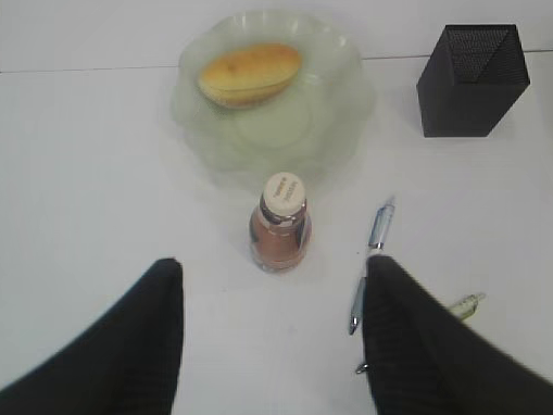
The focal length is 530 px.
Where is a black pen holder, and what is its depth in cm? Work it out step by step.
Pixel: (481, 70)
Edges: (473, 25), (473, 136)
Span in pixels = 136 − 25 = 111 px
Real span ≈ 12.3 cm
Distance from the camera = focal length × real span / span in pixels = 530 × 12.3 / 111 = 58.7 cm
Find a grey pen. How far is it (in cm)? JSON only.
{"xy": [382, 221], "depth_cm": 55.4}
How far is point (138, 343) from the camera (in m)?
0.09
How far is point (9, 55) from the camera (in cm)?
65.1
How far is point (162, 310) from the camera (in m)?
0.10
